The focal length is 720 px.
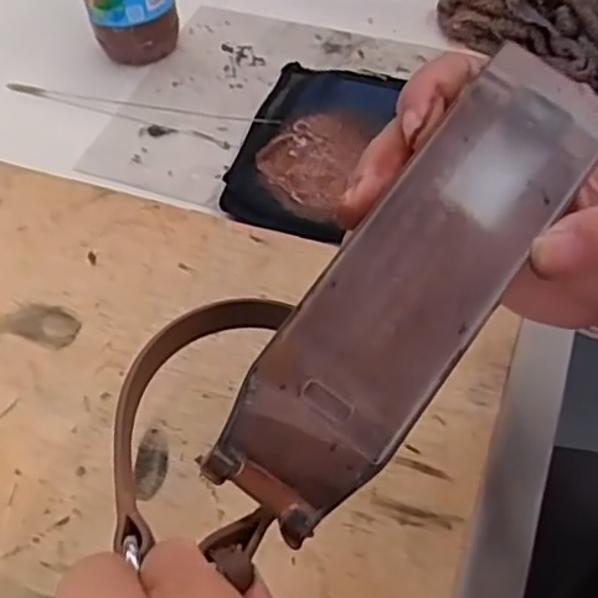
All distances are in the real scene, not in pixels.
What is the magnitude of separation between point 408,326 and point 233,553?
0.261 ft

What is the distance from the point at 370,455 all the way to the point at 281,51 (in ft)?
1.50

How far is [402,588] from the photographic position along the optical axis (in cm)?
30.2

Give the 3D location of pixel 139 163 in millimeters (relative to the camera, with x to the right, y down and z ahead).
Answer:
(-115, -98, 517)

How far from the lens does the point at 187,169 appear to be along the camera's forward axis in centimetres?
51.1

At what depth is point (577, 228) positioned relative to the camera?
0.654 ft

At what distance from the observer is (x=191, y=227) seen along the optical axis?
42.3 centimetres

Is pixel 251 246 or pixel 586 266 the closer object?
pixel 586 266

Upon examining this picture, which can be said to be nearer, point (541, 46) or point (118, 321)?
point (118, 321)

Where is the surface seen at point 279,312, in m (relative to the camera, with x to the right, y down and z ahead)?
(-0.008, 0.006, 0.312)

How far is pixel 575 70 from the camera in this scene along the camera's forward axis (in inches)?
20.68

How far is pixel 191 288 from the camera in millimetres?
396

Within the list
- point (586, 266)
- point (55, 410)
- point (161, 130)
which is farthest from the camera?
point (161, 130)

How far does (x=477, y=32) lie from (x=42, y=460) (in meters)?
0.44

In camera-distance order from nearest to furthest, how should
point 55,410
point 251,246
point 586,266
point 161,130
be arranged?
point 586,266
point 55,410
point 251,246
point 161,130

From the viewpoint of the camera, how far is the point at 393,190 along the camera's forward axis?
0.21 metres

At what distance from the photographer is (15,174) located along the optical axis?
0.46m

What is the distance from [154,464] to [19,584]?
0.08 metres

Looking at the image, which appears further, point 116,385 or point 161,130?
point 161,130

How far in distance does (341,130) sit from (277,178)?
0.06 m

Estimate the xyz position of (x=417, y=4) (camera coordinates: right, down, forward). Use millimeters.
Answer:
(100, -250, 610)

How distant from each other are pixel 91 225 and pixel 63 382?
107 millimetres

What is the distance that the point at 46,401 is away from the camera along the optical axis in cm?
36.0
